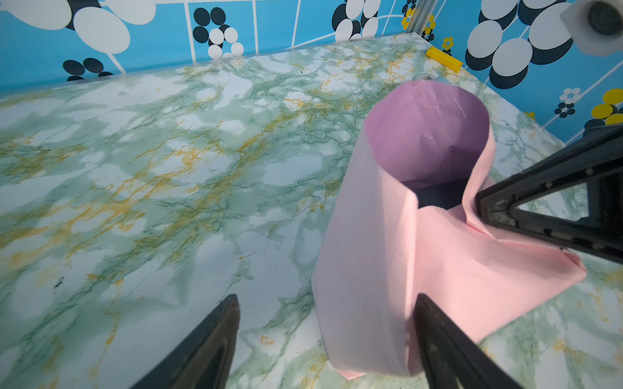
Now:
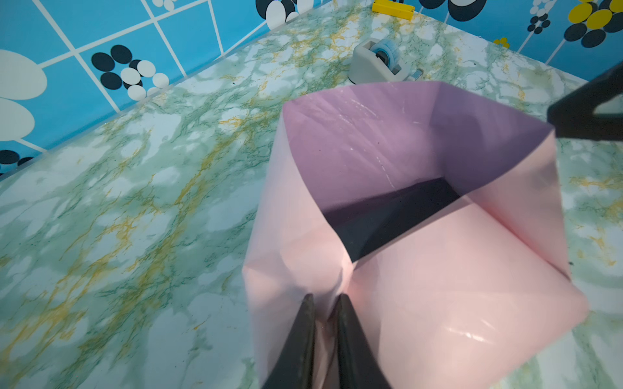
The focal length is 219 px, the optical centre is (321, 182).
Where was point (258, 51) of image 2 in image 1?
[326, 54]
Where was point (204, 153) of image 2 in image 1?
[268, 119]
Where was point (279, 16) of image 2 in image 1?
[346, 33]
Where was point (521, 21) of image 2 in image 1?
[550, 103]
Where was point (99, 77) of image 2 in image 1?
[193, 28]
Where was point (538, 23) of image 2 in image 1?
[564, 109]
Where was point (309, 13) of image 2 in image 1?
[372, 39]
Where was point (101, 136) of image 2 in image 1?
[180, 75]
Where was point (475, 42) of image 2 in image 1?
[509, 108]
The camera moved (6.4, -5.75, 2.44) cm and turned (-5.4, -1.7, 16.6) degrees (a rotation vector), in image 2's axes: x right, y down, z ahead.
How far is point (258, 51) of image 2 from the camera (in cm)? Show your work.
In image 1: (326, 54)
Lens distortion: small, but non-square pixels can throw off triangulation
Estimated depth ≈ 41.5 cm
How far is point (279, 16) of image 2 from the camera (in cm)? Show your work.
In image 1: (346, 33)
Lens distortion: small, but non-square pixels can throw off triangulation
Estimated depth ≈ 49.3 cm
